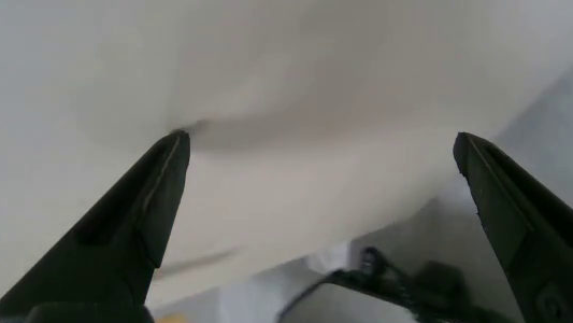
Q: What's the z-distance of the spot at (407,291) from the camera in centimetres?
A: 43.8 cm
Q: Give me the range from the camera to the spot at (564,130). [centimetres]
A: 50.6 cm
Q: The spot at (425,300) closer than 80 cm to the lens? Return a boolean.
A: true
